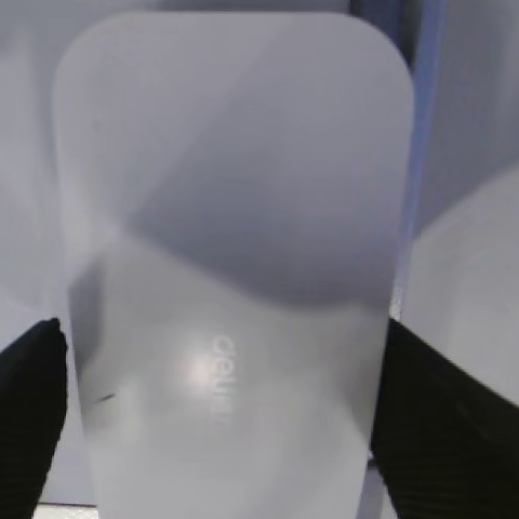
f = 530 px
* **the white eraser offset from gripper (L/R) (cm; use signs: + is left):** -0.3
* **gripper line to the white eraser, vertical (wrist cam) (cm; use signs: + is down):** -2.8
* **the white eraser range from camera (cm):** 9.7
